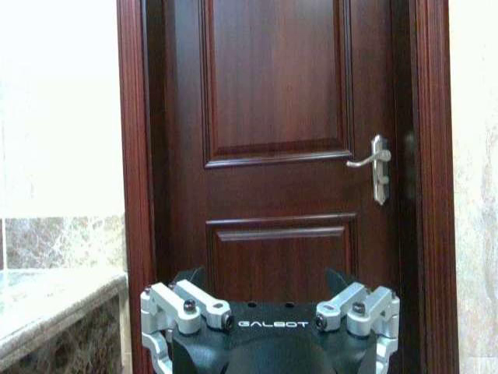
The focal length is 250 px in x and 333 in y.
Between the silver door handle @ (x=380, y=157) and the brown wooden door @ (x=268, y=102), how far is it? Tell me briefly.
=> Approximately 12.7 inches.
